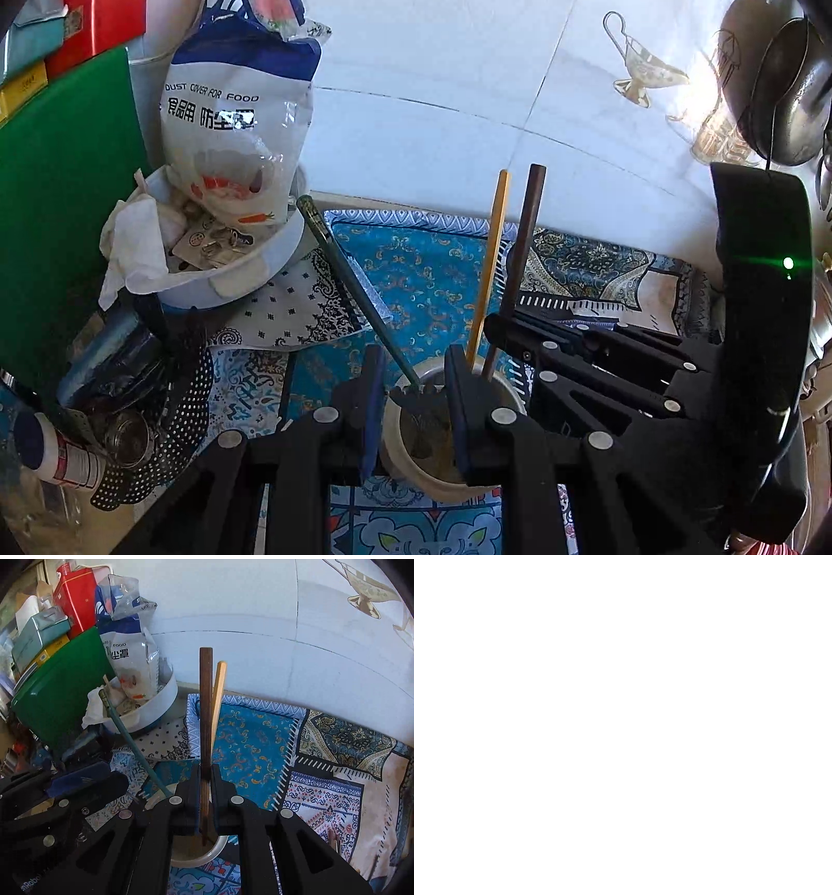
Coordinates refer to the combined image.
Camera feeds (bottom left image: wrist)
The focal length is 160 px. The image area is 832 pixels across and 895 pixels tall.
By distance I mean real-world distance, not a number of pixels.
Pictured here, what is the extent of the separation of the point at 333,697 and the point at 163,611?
1.111 ft

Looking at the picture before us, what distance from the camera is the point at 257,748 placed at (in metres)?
0.276

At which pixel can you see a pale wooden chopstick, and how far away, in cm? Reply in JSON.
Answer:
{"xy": [219, 694], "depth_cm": 11.9}

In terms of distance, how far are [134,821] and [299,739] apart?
0.991 ft

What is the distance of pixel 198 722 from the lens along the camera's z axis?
1.013ft

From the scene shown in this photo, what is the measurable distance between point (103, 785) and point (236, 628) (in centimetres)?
25.7

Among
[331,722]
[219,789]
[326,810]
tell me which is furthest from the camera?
[331,722]

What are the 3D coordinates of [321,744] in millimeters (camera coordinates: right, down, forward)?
(232, 28, 250)

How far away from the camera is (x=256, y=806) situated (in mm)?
71

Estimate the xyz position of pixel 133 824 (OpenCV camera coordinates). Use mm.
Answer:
(-32, 44, 60)

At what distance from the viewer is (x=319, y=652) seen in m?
0.163

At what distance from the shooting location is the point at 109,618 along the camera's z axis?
14.4 centimetres

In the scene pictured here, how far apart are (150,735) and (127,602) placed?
0.807 ft

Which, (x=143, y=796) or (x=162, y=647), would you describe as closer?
(x=143, y=796)

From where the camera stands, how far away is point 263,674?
25.0cm

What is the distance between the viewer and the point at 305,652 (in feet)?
0.586

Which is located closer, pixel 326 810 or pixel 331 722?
pixel 326 810

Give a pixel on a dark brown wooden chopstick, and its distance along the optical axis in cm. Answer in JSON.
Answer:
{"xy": [206, 704], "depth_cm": 9.6}

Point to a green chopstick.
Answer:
(129,738)

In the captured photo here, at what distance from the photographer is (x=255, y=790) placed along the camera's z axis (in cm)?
23.0
